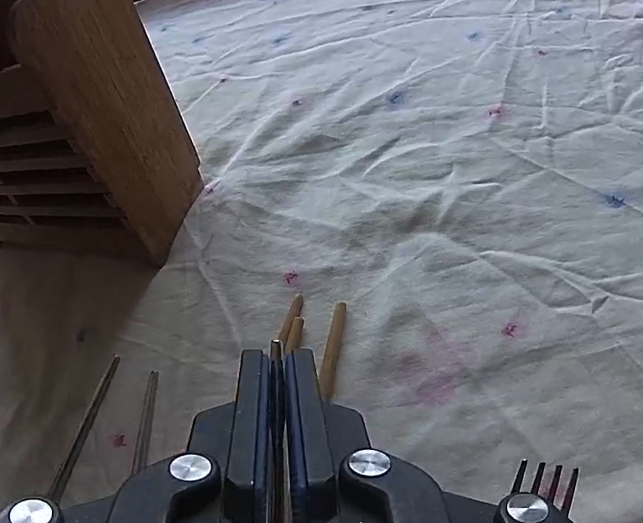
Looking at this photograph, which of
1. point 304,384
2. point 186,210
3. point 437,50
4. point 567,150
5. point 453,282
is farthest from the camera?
point 437,50

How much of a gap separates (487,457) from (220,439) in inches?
4.11

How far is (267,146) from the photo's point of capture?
0.275 meters

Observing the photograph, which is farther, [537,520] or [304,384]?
[304,384]

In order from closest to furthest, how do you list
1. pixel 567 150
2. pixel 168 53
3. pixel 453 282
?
pixel 453 282
pixel 567 150
pixel 168 53

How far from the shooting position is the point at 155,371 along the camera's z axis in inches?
7.95

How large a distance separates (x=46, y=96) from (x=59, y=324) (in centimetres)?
11.8

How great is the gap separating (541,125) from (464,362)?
5.38 inches

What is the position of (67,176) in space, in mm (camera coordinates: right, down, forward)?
(-109, -36, 202)

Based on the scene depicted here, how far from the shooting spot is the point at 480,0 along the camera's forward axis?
0.332 m

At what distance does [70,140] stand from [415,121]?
0.172 metres

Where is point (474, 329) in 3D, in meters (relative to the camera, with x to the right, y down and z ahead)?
(0.057, 0.025, 0.185)

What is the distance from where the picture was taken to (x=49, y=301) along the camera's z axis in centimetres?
24.1

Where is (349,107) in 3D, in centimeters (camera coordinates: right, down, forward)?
(1.7, -8.7, 28.3)

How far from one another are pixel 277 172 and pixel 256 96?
0.253 ft

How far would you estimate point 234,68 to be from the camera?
34.0 cm

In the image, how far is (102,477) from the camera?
0.579 feet

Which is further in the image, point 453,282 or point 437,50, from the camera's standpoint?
point 437,50

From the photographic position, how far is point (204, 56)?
362mm

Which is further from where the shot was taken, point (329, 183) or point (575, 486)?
point (329, 183)

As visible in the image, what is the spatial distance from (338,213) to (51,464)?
0.554 feet

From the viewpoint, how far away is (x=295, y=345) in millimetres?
194

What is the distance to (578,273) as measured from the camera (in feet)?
0.616
